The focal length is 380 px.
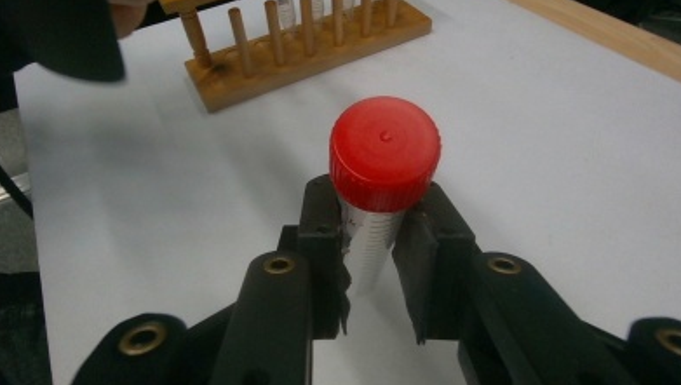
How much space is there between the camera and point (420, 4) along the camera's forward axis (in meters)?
0.43

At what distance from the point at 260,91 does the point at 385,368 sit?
0.807ft

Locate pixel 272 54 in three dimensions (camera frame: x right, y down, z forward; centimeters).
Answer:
(-6.1, -12.3, 33.6)

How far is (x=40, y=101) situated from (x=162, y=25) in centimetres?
15.5

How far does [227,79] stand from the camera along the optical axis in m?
0.33

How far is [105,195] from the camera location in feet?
0.89

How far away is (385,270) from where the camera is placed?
230 mm

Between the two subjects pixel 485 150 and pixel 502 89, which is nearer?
pixel 485 150

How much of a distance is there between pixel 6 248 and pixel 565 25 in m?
1.34

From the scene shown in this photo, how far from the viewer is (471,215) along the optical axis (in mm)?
253

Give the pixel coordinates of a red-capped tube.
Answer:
[378, 194]

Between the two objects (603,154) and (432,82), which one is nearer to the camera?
(603,154)

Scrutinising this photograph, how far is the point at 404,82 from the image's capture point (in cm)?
34.3

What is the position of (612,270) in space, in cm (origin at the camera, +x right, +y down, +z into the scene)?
(16.0, 4.6, 22.6)

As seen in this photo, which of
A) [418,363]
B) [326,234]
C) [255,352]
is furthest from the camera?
[418,363]

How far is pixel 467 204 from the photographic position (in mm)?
258

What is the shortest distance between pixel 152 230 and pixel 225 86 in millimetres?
142

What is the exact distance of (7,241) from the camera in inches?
39.88
